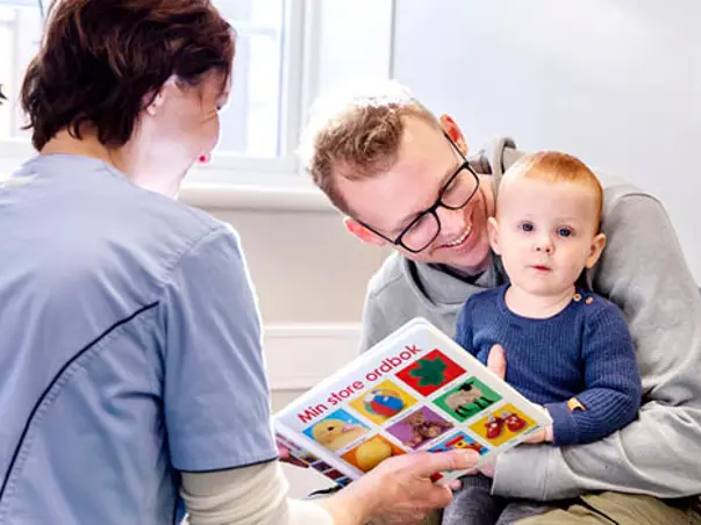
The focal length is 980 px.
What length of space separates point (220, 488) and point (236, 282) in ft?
0.62

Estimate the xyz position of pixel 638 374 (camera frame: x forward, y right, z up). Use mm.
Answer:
(1259, 369, -144)

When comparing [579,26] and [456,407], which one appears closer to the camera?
[456,407]

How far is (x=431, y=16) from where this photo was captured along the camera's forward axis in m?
2.22

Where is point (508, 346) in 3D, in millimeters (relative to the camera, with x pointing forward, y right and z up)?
(1305, 210, -112)

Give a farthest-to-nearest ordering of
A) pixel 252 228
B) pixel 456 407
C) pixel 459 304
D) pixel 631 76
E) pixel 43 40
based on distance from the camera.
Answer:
pixel 252 228
pixel 631 76
pixel 459 304
pixel 456 407
pixel 43 40

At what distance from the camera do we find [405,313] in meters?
1.60

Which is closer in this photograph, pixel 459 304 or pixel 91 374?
pixel 91 374

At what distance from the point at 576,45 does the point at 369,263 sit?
690 millimetres

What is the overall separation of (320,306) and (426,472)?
988 mm

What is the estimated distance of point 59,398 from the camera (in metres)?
0.81

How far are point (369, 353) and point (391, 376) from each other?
1.5 inches

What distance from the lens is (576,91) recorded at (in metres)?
1.87

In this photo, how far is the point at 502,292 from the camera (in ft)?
4.45

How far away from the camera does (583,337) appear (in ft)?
4.11

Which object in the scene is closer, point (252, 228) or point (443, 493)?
point (443, 493)

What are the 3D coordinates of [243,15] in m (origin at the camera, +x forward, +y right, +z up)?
(2.46, -0.27, 0.62)

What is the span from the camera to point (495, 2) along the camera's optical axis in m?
2.07

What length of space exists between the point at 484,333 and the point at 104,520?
0.65m

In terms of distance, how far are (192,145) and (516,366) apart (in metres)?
0.54

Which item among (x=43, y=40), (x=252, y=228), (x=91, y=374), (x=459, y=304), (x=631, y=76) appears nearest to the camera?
(x=91, y=374)

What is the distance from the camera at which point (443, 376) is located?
1.15 metres

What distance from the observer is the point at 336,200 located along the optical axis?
1502mm
